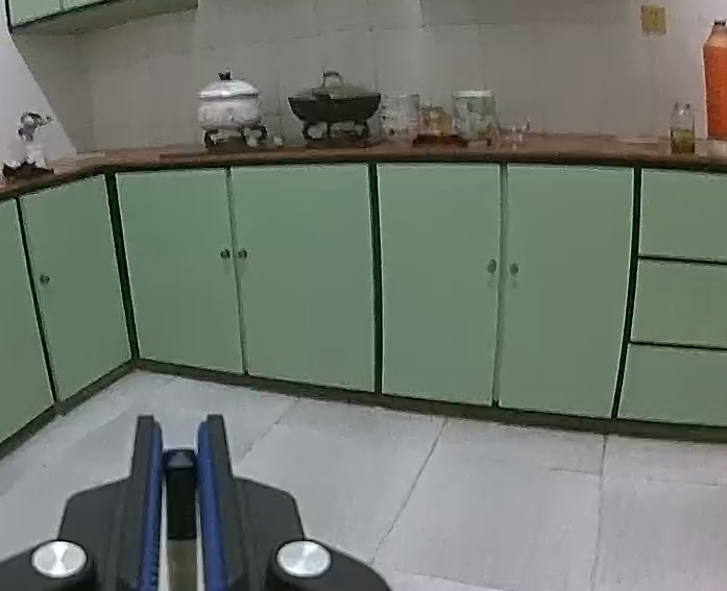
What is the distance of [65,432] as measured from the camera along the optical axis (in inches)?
71.69

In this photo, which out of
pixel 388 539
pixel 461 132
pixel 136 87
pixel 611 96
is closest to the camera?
pixel 388 539

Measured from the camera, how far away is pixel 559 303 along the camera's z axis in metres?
1.698

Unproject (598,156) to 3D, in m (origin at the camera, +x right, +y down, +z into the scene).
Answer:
(0.618, -0.338, 1.542)

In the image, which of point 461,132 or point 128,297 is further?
point 128,297

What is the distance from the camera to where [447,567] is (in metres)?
1.296

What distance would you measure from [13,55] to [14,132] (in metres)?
0.328

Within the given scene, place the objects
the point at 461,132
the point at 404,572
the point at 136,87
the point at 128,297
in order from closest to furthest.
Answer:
the point at 404,572 → the point at 461,132 → the point at 128,297 → the point at 136,87

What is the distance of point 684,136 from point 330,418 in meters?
1.319

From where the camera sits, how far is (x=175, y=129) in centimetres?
250.7

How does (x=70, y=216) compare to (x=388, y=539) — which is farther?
(x=70, y=216)

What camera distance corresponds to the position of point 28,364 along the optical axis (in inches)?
68.15

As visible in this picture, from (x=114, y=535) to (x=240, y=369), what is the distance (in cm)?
209.2

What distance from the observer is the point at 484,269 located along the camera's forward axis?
1741mm

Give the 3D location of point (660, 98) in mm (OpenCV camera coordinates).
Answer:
(1030, -619, 1904)

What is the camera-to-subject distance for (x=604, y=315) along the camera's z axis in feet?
5.456

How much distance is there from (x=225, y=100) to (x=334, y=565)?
7.008 ft

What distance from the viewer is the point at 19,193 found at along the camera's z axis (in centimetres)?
165.8

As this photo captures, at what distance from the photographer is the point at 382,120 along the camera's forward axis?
201.1 centimetres

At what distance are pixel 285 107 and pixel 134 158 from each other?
0.612m

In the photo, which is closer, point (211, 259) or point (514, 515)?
point (514, 515)

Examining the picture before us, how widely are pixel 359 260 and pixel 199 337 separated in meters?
0.664

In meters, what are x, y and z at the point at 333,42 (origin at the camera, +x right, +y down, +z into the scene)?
(-0.074, -0.908, 2.194)
